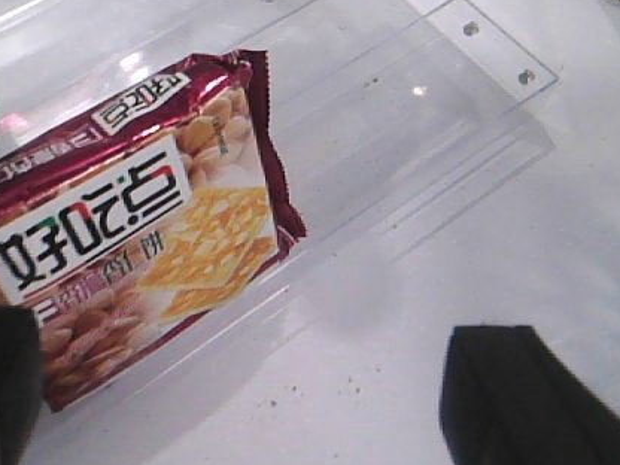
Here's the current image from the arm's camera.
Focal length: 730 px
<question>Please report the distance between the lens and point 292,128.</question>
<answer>41.9 centimeters.</answer>
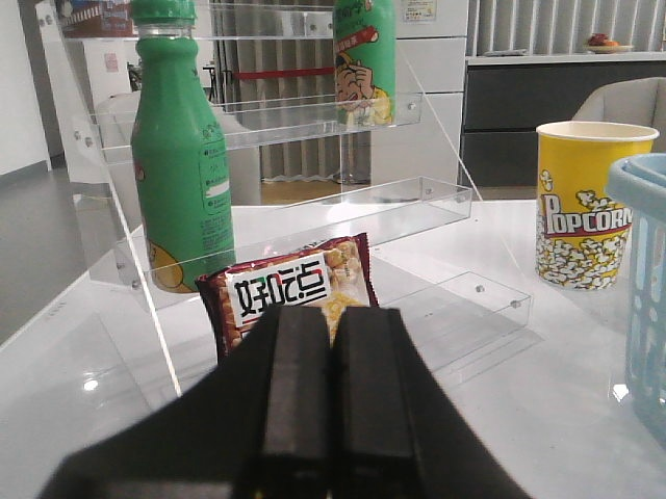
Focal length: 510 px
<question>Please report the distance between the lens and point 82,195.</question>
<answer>50.8 centimeters.</answer>
